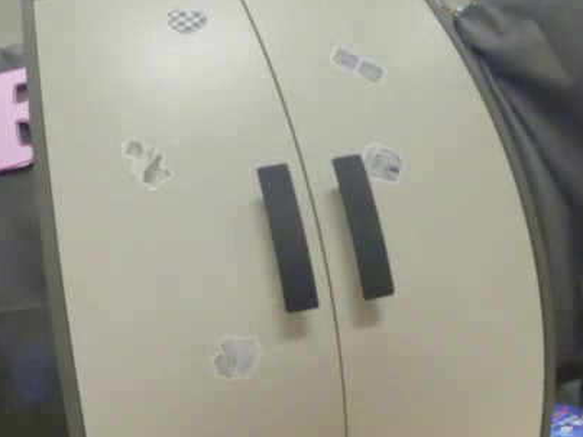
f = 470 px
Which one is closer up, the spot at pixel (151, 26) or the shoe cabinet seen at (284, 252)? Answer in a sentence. The shoe cabinet seen at (284, 252) sits closer.
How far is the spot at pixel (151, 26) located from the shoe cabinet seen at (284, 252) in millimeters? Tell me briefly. Somewhere around 342 mm.
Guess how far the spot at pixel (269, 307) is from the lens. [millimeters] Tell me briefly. Depth: 434 mm.
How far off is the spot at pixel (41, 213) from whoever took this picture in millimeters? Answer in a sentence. The spot at pixel (41, 213) sits about 423 mm away.
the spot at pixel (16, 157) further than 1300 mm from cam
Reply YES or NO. NO.
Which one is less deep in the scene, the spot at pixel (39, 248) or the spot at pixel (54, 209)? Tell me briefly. Closer: the spot at pixel (54, 209)
